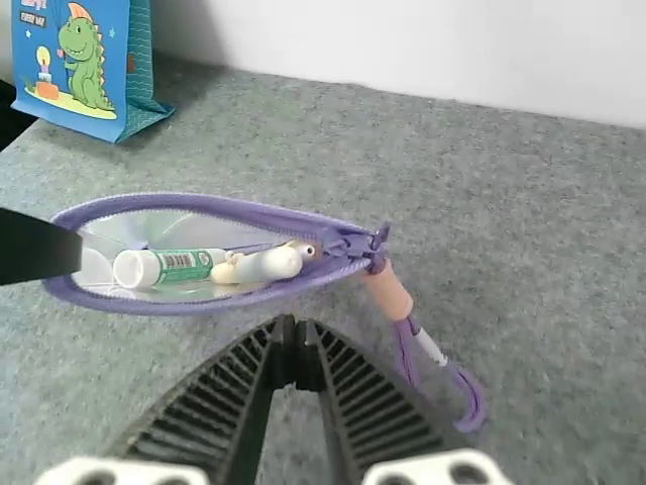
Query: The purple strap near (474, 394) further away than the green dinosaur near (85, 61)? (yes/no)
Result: No
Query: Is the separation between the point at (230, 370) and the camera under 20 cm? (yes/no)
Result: Yes
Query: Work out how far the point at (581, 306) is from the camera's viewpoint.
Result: Maybe 30.4 cm.
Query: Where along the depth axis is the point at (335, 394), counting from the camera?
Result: That's 9.6 cm.
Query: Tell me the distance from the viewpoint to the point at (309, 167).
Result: Somewhere near 43.2 cm.
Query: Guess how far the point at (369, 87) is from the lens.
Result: Roughly 48.7 cm.
